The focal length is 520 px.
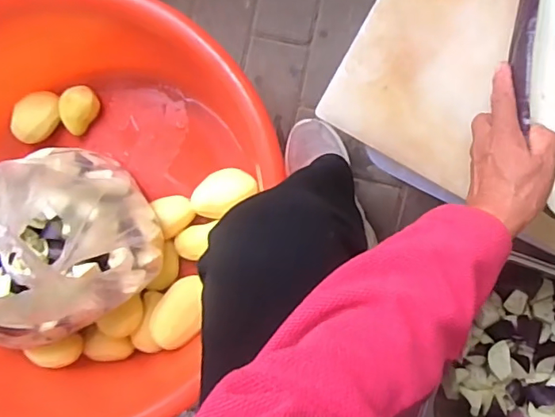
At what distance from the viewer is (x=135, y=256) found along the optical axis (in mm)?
760

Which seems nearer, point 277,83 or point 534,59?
point 534,59

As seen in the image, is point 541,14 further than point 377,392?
Yes

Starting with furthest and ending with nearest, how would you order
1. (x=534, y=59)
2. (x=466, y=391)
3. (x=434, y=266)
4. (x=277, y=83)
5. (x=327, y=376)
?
(x=277, y=83) → (x=466, y=391) → (x=534, y=59) → (x=434, y=266) → (x=327, y=376)

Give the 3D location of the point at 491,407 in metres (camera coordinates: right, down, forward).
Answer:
(0.314, 0.292, 0.726)

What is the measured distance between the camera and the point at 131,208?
78.6 centimetres

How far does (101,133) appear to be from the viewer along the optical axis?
90.1 cm

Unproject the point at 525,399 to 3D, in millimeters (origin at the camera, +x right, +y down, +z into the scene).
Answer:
(361, 279, 712)

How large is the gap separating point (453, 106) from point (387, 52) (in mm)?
88

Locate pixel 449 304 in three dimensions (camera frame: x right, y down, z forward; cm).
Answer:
(12.0, 6.6, 34.5)

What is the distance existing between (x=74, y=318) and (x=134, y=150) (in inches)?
11.42

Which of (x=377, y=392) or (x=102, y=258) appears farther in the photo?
(x=102, y=258)

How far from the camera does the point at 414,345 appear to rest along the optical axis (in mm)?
330

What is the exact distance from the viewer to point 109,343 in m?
0.826

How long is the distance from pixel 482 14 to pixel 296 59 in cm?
39.6

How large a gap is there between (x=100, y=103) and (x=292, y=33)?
0.326 m

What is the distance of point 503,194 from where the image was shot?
0.388 metres

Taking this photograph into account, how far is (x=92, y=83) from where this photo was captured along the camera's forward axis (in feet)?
2.891

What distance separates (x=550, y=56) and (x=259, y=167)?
37.0cm

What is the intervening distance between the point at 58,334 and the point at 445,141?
1.876 ft

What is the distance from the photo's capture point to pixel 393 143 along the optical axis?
0.507 meters

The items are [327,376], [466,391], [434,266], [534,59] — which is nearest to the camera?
[327,376]

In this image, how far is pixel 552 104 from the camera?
43.3cm
